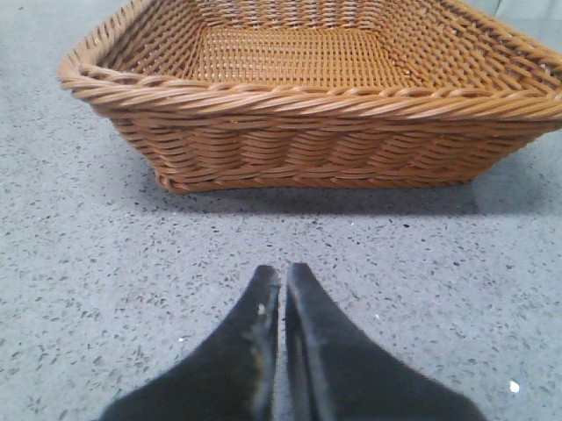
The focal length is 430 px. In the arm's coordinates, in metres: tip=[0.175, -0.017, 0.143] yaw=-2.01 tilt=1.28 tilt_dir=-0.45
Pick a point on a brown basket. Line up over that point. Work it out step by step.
Brown basket: at (234, 92)
Spot straight below the gripper: (269, 397)
Offset right in the image: about -0.020 m
Offset up in the image: about 0.085 m
Image right, in the arm's axes = (cos(yaw), sin(yaw)) = (cos(-2.01), sin(-2.01)) = (-0.425, -0.905)
Image up, in the arm's axes = (-sin(yaw), cos(yaw)) = (0.905, -0.425)
Move = offset right * image right + offset up * image up = -0.020 * (-0.425, -0.905) + 0.085 * (0.905, -0.425) = (0.085, -0.018) m
Goal = tip + move = (0.175, -0.017) + (0.085, -0.018) = (0.260, -0.035) m
Distance to move = sqrt(0.085^2 + (-0.018)^2) = 0.087 m
Already lined up (within 0.02 m)? 0.087 >= 0.02, so no
